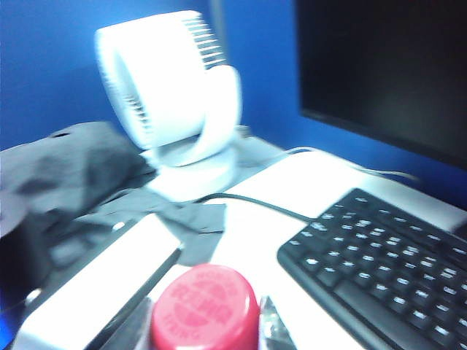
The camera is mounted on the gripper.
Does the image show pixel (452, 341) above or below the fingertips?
below
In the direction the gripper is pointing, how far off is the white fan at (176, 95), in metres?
0.391 m
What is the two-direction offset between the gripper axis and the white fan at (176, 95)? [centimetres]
left: 8.6 cm; down: 6.8 cm
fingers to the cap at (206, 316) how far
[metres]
0.011 m
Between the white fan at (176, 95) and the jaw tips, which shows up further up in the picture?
the white fan at (176, 95)
